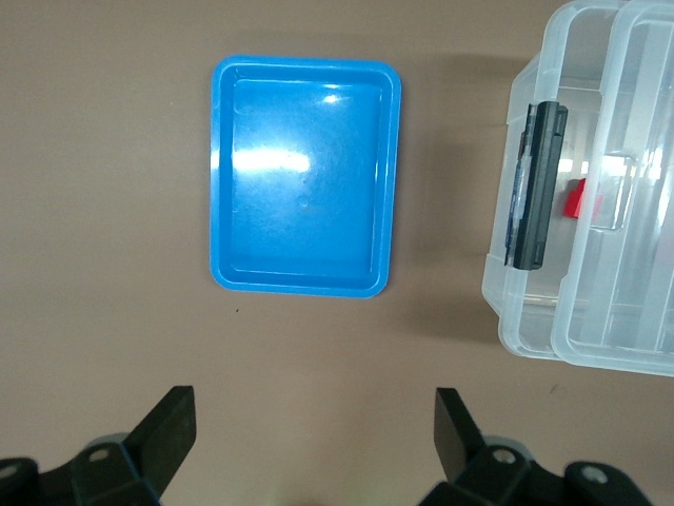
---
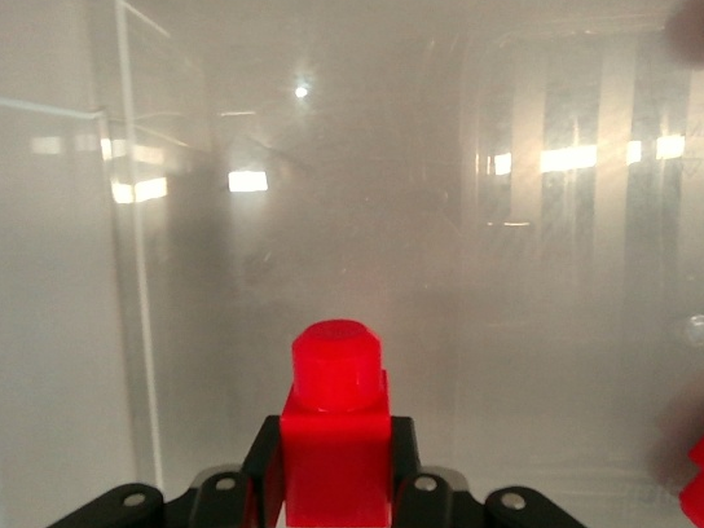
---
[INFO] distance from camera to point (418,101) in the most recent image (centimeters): 20.8
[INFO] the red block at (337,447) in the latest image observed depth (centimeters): 13.8
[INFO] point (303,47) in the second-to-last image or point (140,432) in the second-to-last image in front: point (140,432) in the second-to-last image
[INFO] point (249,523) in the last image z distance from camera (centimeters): 10.8
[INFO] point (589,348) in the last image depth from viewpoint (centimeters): 21.5
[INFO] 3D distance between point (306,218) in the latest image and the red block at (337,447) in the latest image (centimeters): 10.8
